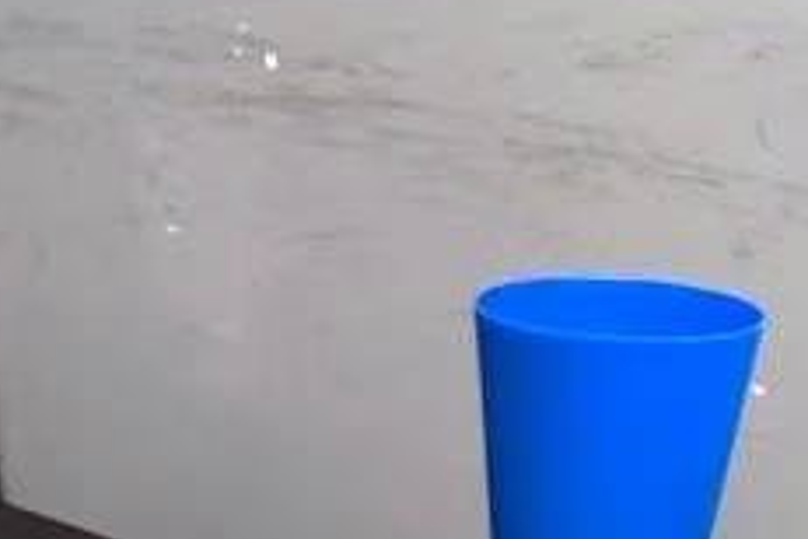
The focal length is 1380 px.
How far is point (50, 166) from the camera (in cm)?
98.4
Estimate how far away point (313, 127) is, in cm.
83.3
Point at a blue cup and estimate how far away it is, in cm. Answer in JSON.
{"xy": [610, 376], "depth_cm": 27.8}
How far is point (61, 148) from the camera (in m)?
0.973
